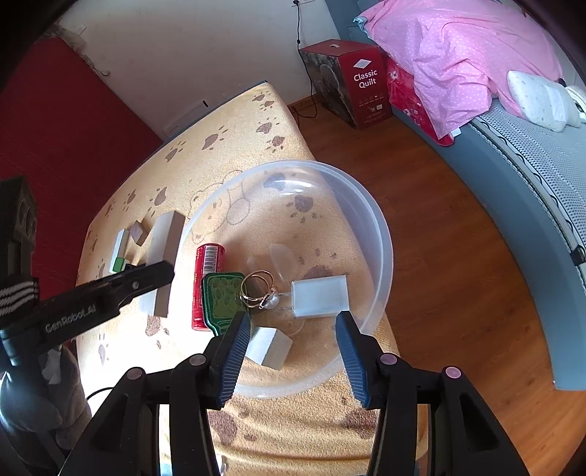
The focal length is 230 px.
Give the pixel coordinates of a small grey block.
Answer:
(269, 346)

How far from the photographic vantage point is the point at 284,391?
144 millimetres

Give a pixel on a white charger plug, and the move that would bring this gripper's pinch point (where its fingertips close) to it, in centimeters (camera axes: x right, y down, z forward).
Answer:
[321,297], offset (1.9, -0.7, 4.1)

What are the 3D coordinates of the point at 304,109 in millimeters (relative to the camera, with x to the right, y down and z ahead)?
(80, -1155, 1481)

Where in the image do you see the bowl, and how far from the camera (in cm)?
(377, 227), 16.4 cm

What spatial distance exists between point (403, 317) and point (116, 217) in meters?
0.985

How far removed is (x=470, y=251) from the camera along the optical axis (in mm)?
733

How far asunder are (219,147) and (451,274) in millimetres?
890

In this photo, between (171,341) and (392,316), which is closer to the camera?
(171,341)

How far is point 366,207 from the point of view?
174 mm

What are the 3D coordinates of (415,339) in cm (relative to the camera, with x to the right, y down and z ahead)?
(45.1, 30.3, 71.9)

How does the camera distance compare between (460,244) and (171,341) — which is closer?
(171,341)

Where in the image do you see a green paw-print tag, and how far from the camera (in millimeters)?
(222, 300), 189 millimeters

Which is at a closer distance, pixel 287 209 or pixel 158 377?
pixel 158 377

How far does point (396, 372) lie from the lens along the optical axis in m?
0.068

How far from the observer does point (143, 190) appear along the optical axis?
41.6 cm

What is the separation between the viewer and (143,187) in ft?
1.392

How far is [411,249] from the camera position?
84.5cm

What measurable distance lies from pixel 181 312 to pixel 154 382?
201 mm

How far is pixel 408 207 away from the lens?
0.909m

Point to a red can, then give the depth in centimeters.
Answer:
(199, 283), 21.1 centimeters

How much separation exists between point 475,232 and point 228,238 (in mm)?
996
